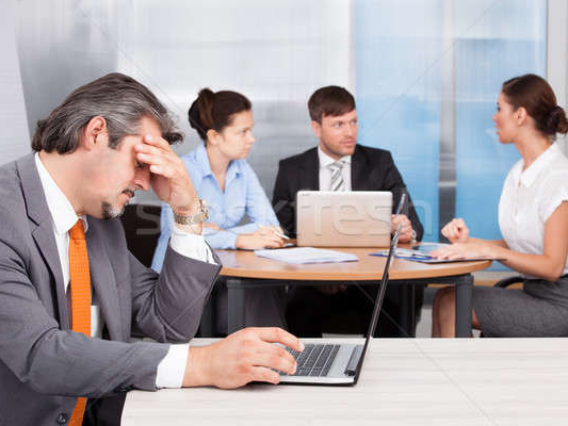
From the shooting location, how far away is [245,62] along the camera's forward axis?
5.12 meters

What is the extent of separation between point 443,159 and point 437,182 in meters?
0.18

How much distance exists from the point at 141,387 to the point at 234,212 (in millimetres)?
2146

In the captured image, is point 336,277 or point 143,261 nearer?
point 336,277

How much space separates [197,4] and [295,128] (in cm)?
118

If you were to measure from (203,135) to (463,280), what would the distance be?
1.53 m

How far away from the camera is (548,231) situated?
8.16 ft

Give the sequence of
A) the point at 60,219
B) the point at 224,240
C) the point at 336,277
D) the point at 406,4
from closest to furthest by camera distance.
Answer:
1. the point at 60,219
2. the point at 336,277
3. the point at 224,240
4. the point at 406,4

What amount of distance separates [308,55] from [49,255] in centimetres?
417

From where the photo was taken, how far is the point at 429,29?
507cm

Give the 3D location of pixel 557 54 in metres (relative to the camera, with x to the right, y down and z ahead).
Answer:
(1.99, -1.15, 4.89)

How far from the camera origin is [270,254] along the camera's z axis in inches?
100

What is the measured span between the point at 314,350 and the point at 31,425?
1.75 feet

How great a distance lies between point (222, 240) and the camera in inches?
109

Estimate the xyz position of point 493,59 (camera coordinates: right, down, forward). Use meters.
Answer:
(1.58, -1.16, 5.06)

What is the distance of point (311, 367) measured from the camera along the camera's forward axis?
3.85 feet

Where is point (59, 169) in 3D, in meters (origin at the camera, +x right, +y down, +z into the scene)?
(-0.44, -0.08, 1.32)

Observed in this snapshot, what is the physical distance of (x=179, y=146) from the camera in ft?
16.9

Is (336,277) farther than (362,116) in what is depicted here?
No

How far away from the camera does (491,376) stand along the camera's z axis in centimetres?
114

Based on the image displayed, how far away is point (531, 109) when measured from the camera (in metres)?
2.71

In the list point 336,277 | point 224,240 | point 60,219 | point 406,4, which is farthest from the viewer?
point 406,4

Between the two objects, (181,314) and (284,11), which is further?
(284,11)
